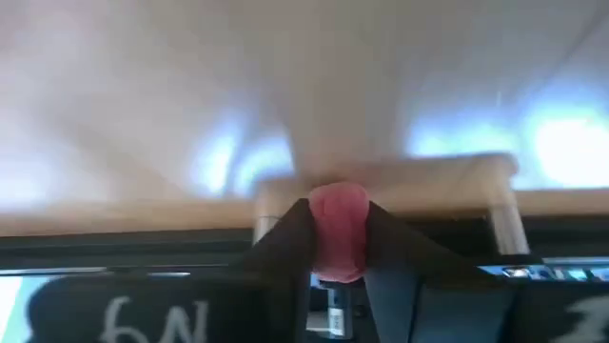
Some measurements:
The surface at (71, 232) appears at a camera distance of 17.0 cm.
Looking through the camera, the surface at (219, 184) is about 11.6 cm away.
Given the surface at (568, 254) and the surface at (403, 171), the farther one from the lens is the surface at (568, 254).
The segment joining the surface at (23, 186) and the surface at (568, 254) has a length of 23.5 cm.
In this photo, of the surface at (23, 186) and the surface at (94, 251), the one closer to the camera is the surface at (23, 186).
